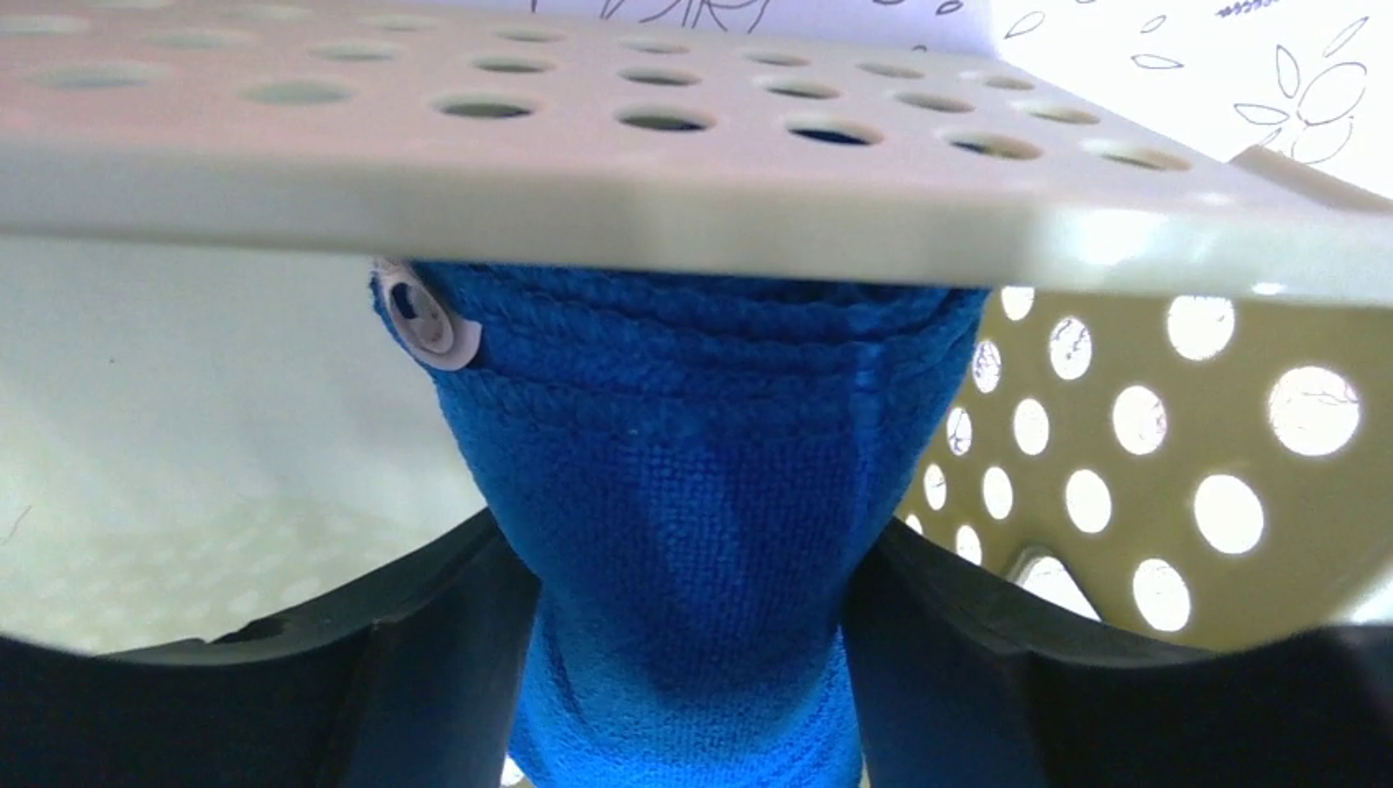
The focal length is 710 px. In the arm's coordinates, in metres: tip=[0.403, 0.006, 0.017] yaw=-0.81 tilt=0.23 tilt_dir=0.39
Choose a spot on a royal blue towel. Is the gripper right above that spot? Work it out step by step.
Royal blue towel: at (694, 417)
Going straight down, the gripper lands at: (687, 493)
Error right in the picture ≈ -0.002 m
Error up in the picture ≈ 0.057 m
Picture right, in the arm's axes = (cos(yaw), sin(yaw)) = (cos(-0.81), sin(-0.81)) = (0.689, -0.724)
Picture up, in the arm's axes = (-sin(yaw), cos(yaw)) = (0.724, 0.689)
Move = error right × picture right + error up × picture up = -0.002 × (0.689, -0.724) + 0.057 × (0.724, 0.689) = (0.040, 0.041) m
New position = tip + move = (0.403, 0.006) + (0.040, 0.041) = (0.443, 0.047) m
Distance to move = √(0.040² + 0.041²) = 0.057 m
Lined up (within 0.02 m)? 0.057 ≥ 0.02, so no
